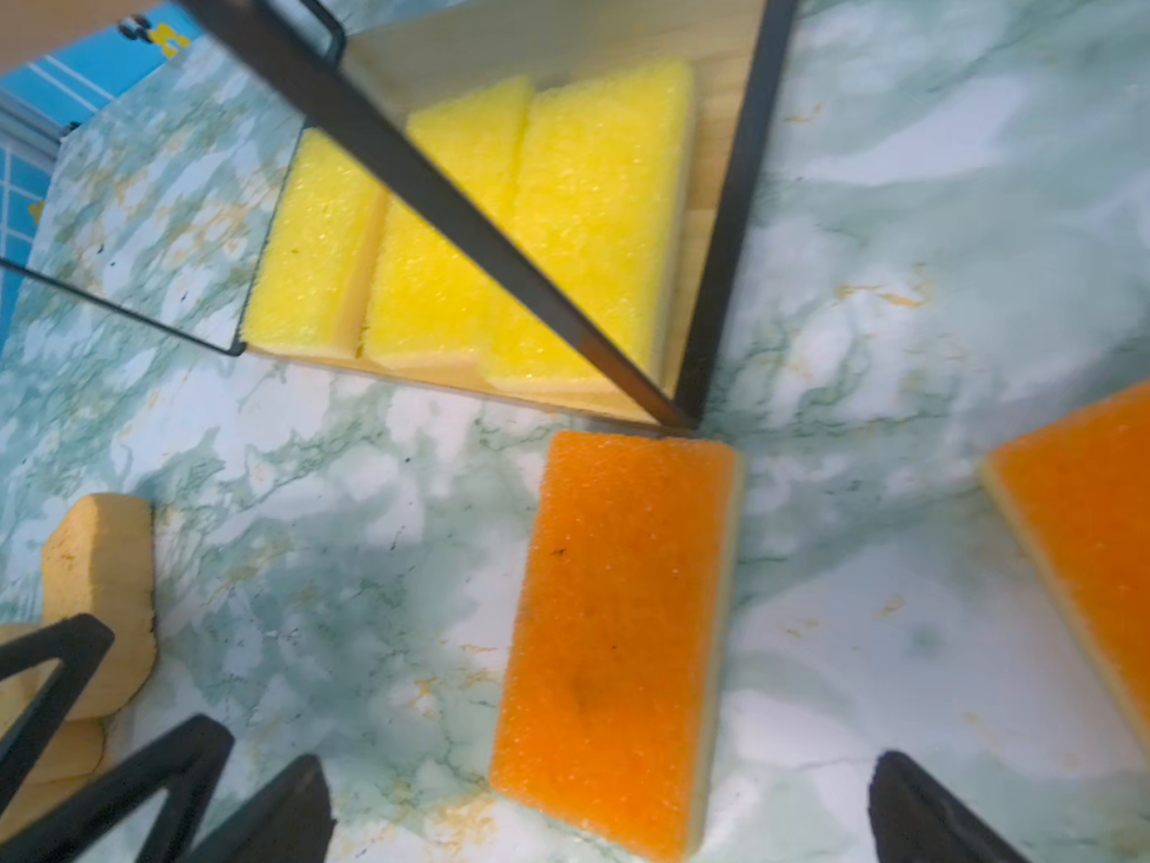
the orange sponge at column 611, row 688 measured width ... 0.070 m
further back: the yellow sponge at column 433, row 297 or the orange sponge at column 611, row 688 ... the yellow sponge
